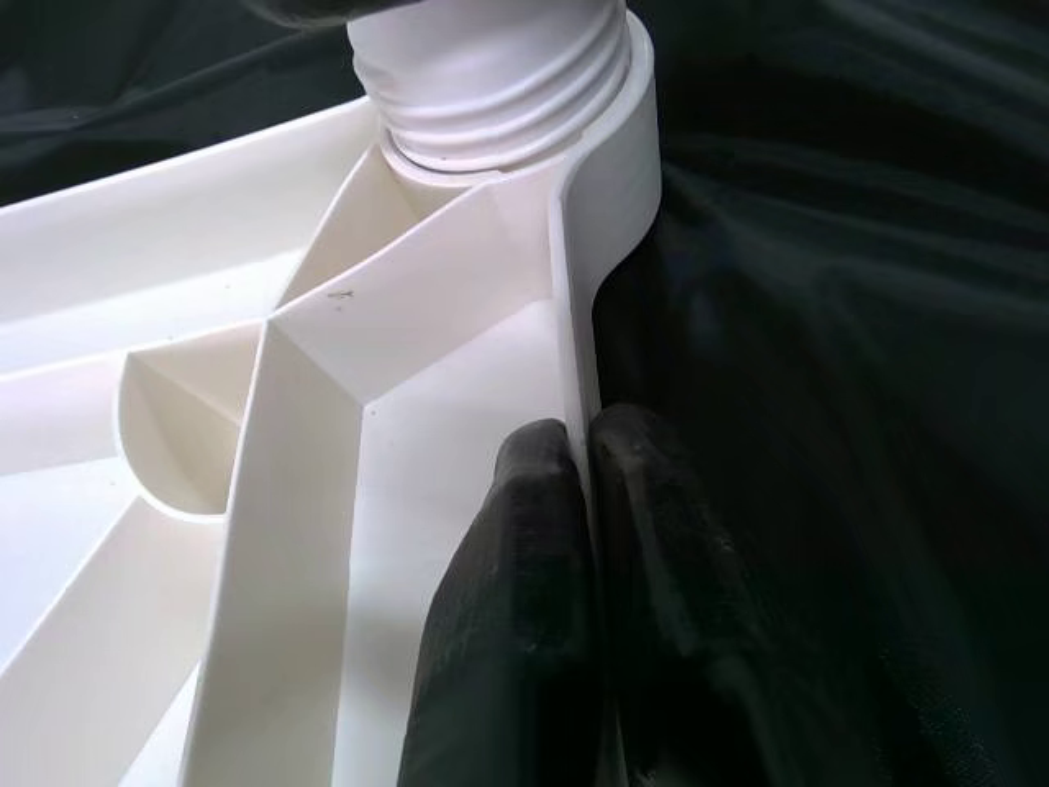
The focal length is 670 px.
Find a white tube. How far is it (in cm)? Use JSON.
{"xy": [482, 86], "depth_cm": 11.1}
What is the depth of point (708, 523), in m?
0.069
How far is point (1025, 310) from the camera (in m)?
0.106
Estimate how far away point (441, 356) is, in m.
0.149
